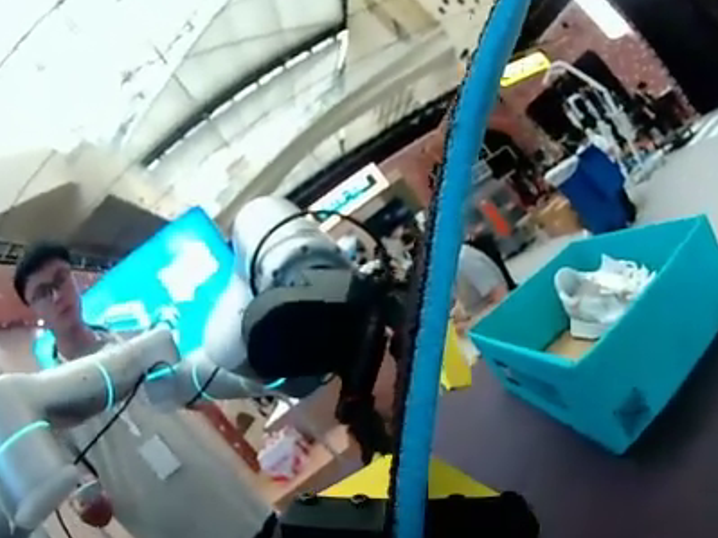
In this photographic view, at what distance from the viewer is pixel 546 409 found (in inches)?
19.05

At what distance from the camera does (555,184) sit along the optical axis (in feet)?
10.467

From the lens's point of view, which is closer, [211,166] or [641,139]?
[641,139]

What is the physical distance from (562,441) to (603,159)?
342.5 cm

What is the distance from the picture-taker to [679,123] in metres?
4.069

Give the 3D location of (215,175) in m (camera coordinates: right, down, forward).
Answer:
(-2.492, -1.647, 6.090)

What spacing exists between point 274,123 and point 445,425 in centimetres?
630.0

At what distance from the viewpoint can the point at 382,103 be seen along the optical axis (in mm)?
6572

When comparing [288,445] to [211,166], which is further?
[211,166]

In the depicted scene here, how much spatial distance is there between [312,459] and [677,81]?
6.956m

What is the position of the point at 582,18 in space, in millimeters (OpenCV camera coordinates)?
(3540, -4515, 4641)

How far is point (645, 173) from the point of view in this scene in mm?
3783

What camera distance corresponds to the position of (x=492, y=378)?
29.48 inches

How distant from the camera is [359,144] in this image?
23.197 ft

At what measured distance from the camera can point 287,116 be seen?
240.31 inches

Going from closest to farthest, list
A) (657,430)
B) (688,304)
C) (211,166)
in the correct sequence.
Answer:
(657,430) < (688,304) < (211,166)

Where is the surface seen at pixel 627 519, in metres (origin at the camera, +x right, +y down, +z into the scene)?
(0.249, 0.232, 0.232)

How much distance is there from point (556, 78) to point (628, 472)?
19.334 feet

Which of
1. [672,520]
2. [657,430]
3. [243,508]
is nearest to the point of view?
[672,520]

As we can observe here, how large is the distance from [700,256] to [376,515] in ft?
1.618

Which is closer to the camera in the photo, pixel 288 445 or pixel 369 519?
pixel 369 519

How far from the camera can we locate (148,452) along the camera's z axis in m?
0.721

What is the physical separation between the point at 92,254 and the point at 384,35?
19.605 ft
